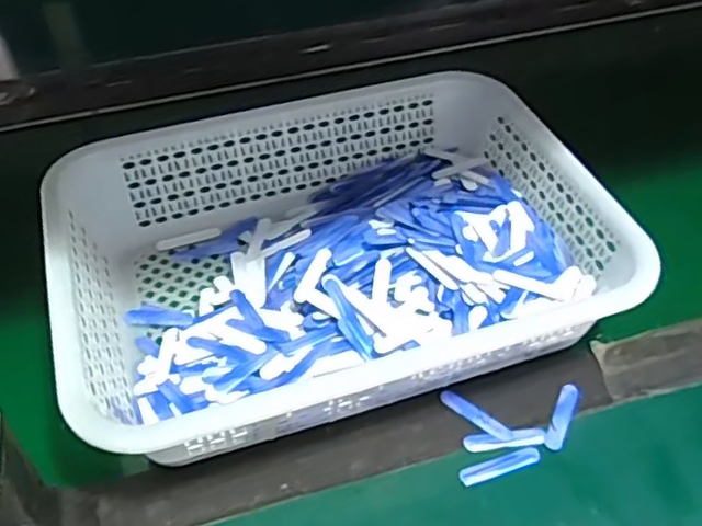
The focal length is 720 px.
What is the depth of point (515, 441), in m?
0.434
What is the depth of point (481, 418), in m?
0.448
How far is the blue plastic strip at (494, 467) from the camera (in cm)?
42.6
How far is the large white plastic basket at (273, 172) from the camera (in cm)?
50.5
